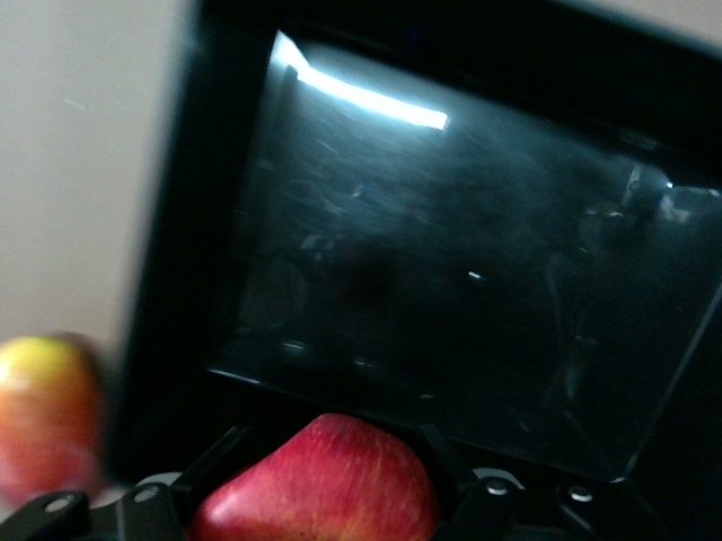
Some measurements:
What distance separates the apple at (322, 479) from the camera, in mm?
110 mm

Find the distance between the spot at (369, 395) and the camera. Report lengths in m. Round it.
0.29 m

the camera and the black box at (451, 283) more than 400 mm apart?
no

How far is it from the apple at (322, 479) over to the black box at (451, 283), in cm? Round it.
18 cm

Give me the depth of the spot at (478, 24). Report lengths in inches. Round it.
7 in

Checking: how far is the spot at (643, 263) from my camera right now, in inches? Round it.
11 in

